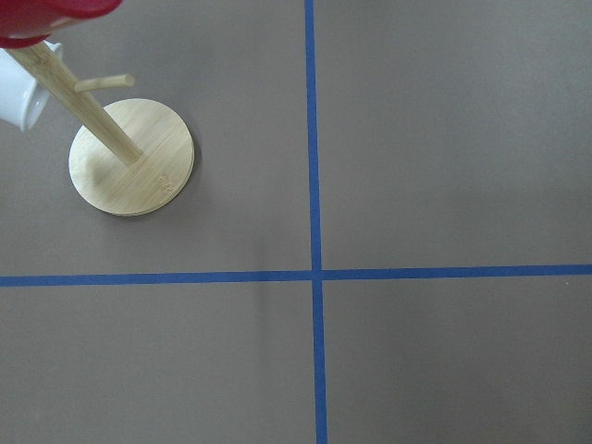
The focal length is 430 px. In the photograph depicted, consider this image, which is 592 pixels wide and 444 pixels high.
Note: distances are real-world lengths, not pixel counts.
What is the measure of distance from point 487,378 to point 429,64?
12.87 inches

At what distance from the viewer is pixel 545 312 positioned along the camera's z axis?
410 mm

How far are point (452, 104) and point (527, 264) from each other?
18.0 centimetres

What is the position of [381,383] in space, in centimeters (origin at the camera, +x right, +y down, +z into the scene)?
(7.9, 14.7, 39.8)

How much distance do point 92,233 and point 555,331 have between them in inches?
18.14

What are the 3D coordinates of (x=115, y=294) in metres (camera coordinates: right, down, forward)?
(-0.176, 0.068, 0.419)

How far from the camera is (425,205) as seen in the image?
43.4 cm

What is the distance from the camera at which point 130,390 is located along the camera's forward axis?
399mm

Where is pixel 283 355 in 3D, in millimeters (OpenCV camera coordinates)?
(-12, 123, 404)

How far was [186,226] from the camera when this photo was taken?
0.433 m

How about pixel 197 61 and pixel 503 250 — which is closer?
pixel 503 250

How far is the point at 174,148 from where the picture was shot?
1.439 ft

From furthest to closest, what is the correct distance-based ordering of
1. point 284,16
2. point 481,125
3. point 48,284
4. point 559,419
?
point 284,16 > point 481,125 > point 48,284 > point 559,419

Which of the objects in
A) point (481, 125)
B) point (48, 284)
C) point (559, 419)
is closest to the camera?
point (559, 419)

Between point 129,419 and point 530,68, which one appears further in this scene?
point 530,68

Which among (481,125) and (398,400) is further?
(481,125)

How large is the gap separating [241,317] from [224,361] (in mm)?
43

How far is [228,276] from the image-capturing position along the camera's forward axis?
42.1 cm

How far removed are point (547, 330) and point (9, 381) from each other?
0.509 m

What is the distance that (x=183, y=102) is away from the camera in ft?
1.519

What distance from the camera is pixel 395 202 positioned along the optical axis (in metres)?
0.435

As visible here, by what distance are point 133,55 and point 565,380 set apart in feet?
1.800

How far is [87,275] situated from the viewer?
42.4 cm
